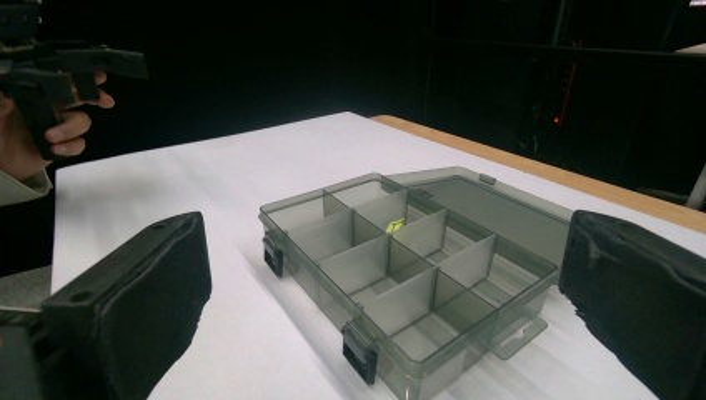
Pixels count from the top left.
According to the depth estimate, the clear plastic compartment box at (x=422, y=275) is 22.9 centimeters from the camera.
